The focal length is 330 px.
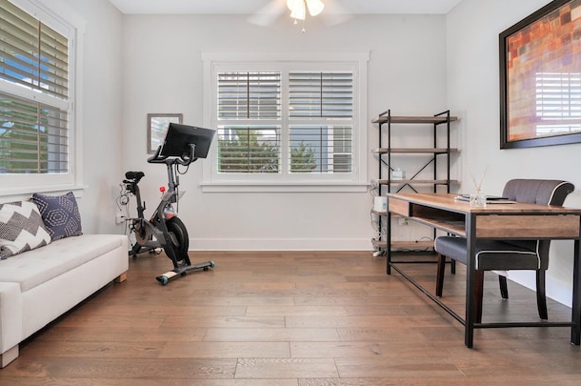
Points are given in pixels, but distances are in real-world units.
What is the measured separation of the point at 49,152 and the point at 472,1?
450cm

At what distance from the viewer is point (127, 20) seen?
13.4ft

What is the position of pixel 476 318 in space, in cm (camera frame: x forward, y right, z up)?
(206, 119, -80)

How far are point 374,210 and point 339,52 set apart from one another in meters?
2.00

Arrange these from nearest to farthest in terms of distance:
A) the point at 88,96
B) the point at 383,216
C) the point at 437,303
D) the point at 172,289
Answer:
the point at 437,303 < the point at 172,289 < the point at 88,96 < the point at 383,216

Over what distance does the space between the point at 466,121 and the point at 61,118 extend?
4.18m

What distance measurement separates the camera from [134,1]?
3.79 metres

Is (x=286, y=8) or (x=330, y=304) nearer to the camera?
(x=330, y=304)

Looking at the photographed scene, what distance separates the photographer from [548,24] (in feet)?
8.25

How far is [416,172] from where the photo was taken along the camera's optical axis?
13.5 feet

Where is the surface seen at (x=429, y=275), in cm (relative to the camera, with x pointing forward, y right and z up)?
(311, 133, -79)

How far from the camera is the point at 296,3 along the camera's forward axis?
3230mm

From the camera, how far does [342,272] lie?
10.7 ft

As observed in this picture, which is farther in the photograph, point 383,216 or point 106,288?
point 383,216

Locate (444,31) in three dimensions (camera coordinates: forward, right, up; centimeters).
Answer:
(408, 194, 202)

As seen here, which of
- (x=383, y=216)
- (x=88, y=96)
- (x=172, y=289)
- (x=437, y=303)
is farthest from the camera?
(x=383, y=216)

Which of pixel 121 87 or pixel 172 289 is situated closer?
pixel 172 289

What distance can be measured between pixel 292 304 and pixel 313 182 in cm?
193

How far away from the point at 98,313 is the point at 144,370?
0.92m

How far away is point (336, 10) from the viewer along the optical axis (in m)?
3.97

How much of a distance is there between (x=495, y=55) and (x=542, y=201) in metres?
1.80

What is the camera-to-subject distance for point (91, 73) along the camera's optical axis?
3.51 meters

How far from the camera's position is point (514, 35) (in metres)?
2.87
